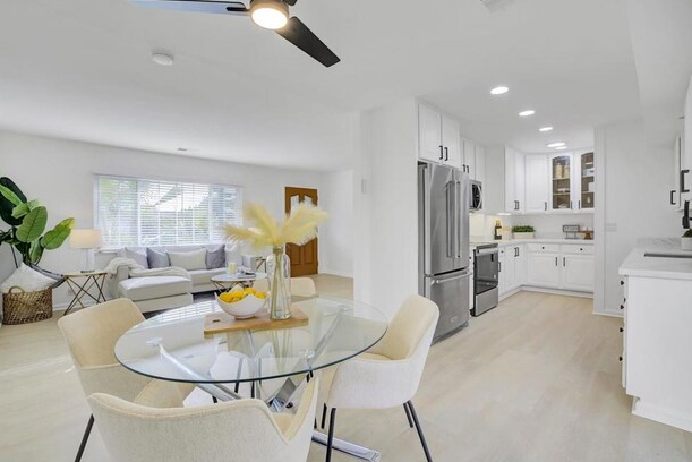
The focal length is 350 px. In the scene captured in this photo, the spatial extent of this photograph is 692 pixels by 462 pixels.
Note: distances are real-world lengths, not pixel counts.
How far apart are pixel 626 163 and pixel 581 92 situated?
1716 mm

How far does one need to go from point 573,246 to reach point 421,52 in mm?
4476

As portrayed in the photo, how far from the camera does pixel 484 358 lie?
308 cm

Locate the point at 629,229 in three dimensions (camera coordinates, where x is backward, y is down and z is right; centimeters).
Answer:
(-432, -2, 348)

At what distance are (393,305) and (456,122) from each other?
222cm

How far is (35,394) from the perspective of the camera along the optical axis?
250 centimetres

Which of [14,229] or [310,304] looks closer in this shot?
[310,304]

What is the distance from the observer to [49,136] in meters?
4.90

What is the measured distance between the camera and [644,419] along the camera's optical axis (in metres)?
2.09

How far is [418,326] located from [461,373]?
1361mm

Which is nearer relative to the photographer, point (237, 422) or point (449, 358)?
point (237, 422)

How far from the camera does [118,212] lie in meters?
5.66

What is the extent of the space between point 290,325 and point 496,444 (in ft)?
4.27

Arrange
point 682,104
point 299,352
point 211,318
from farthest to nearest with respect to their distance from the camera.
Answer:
point 682,104, point 211,318, point 299,352

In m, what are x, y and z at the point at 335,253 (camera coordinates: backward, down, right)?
(-8.40, 0.53, -0.24)

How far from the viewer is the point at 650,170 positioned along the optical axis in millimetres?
4230

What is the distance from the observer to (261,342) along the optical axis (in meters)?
1.55

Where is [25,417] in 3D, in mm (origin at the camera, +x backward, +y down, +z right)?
(-2202, 1178, -2025)

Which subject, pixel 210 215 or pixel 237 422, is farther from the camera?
pixel 210 215

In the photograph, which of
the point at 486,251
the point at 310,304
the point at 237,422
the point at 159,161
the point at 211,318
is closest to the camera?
the point at 237,422

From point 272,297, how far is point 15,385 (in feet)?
8.06

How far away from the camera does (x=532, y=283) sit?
5872mm

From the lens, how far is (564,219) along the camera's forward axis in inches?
242
